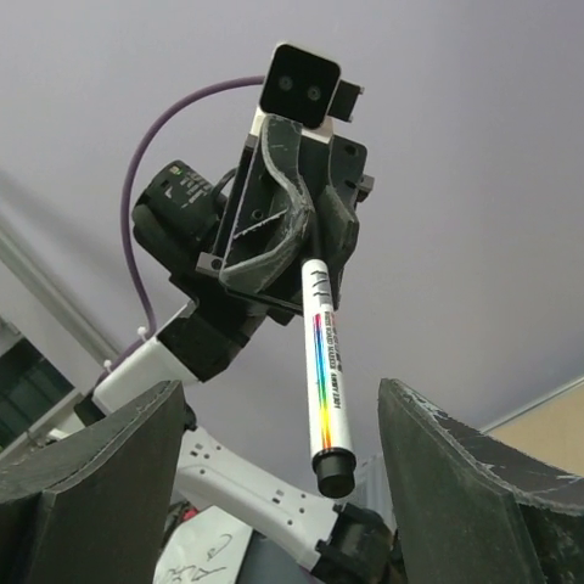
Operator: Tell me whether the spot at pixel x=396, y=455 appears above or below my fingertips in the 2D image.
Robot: Below.
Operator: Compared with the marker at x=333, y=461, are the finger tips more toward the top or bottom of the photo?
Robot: Top.
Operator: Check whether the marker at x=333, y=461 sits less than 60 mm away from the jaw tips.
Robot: Yes.
